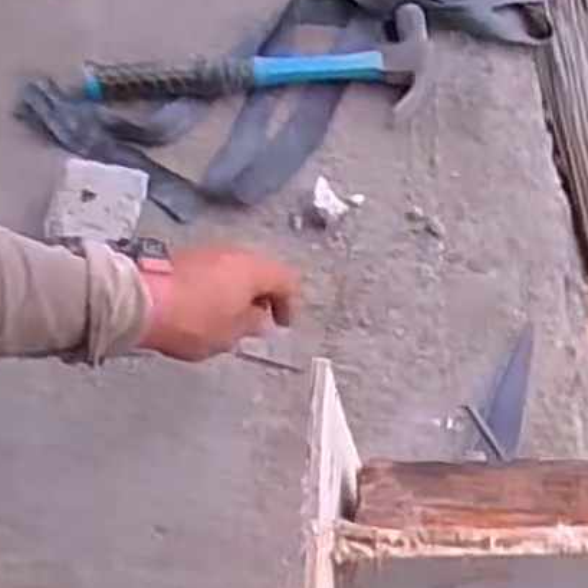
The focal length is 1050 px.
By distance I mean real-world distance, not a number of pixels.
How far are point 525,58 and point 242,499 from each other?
449 mm

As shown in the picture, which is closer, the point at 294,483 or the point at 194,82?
the point at 294,483

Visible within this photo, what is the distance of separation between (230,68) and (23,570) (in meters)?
0.414

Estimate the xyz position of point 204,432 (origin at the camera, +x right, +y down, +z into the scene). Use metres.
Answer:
(-0.064, 0.098, 0.762)

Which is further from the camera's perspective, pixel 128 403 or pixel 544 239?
pixel 544 239

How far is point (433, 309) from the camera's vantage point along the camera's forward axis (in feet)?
2.653

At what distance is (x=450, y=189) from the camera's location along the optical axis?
2.769 feet

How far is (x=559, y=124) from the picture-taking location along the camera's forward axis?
89.3 centimetres

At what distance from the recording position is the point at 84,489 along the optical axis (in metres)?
0.748

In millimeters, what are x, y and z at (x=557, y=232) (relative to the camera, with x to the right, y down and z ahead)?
(218, -51, 862)

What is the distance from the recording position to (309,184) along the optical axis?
848 millimetres

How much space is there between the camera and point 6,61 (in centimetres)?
87.5

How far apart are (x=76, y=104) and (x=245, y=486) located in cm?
33.8

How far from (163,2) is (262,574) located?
485 millimetres

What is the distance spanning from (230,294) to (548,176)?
0.350 m

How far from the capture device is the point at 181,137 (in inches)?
33.64

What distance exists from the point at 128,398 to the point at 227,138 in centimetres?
23.3

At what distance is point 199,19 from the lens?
0.885 metres

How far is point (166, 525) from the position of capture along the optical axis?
2.417 ft

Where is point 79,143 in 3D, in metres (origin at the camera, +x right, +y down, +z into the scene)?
(-0.173, -0.122, 0.841)
